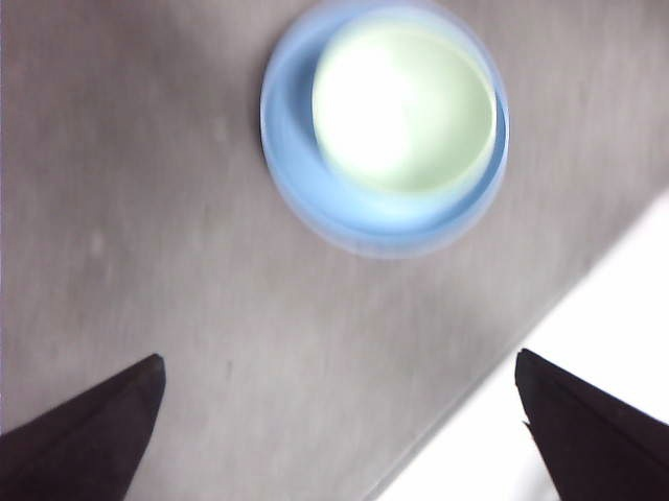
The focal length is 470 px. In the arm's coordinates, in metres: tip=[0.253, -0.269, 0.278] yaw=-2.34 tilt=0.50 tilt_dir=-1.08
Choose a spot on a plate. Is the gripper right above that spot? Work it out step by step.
Plate: pixel (303, 177)
Going straight down, the gripper lands at: (292, 324)
Offset right in the picture ≈ 0.008 m
Offset up in the picture ≈ 0.114 m
Picture right, in the arm's axes = (cos(yaw), sin(yaw)) = (cos(-2.34), sin(-2.34)) = (-0.696, -0.718)
Picture up, in the arm's axes = (-sin(yaw), cos(yaw)) = (0.718, -0.696)
Move = offset right · picture right + offset up · picture up = 0.008 · (-0.696, -0.718) + 0.114 · (0.718, -0.696) = (0.076, -0.085) m
Target = tip + move = (0.253, -0.269) + (0.076, -0.085) = (0.329, -0.354) m
Length of the move = √(0.076² + (-0.085)²) = 0.114 m
Lined up (within 0.02 m)? 0.114 ≥ 0.02, so no
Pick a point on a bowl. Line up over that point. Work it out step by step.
Bowl: pixel (405, 108)
Going straight down, the gripper lands at: (292, 324)
Offset right in the picture ≈ 0.092 m
Offset up in the picture ≈ 0.177 m
Picture right, in the arm's axes = (cos(yaw), sin(yaw)) = (cos(-2.34), sin(-2.34)) = (-0.696, -0.718)
Picture up, in the arm's axes = (-sin(yaw), cos(yaw)) = (0.718, -0.696)
Move = offset right · picture right + offset up · picture up = 0.092 · (-0.696, -0.718) + 0.177 · (0.718, -0.696) = (0.063, -0.189) m
Target = tip + move = (0.253, -0.269) + (0.063, -0.189) = (0.316, -0.458) m
Length of the move = √(0.063² + (-0.189)²) = 0.199 m
Lined up before the move (within 0.02 m)? 0.199 ≥ 0.02, so no
